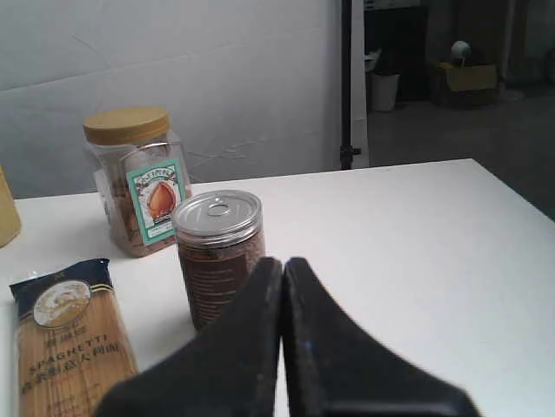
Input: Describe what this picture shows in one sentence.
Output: Several food containers and a packet stand on the left side of a white table, with dark gripper fingers reaching in from the bottom and a pale partition behind.
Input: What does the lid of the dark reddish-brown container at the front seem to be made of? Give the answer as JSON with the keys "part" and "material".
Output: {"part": "lid of the dark reddish-brown container", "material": "metal"}
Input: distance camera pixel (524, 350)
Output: 37 cm from the camera.
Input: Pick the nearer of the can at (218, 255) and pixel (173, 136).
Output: The can at (218, 255) is closest.
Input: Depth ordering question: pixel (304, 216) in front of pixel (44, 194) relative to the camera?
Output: yes
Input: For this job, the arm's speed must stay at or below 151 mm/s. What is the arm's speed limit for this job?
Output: The arm's speed limit is 151 mm/s.
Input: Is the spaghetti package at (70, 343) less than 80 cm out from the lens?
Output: yes
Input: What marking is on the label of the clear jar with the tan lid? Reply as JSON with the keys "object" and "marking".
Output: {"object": "clear jar with tan lid", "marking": "a picture of a reddish-brown nut-like shape on a white and green label"}
